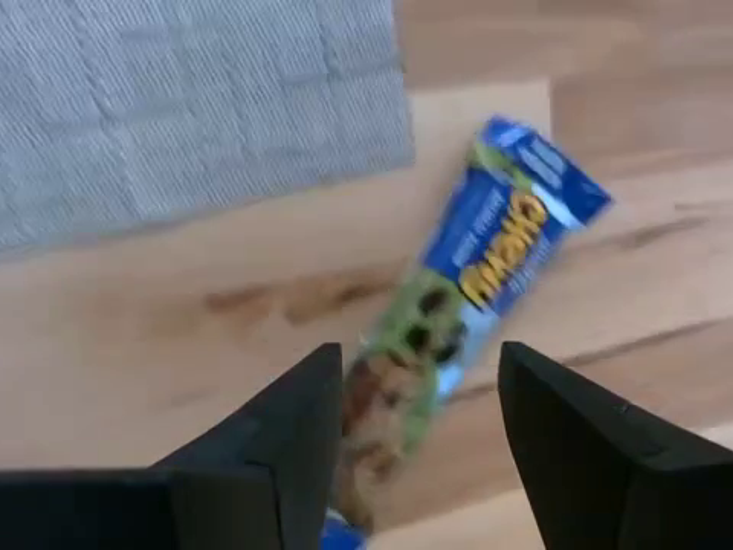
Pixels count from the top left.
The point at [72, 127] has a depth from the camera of 120 millimeters.
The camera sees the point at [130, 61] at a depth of 120 millimeters.
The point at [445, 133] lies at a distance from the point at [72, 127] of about 97 millimeters.
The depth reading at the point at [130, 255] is 129 millimeters.
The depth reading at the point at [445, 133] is 143 millimeters.
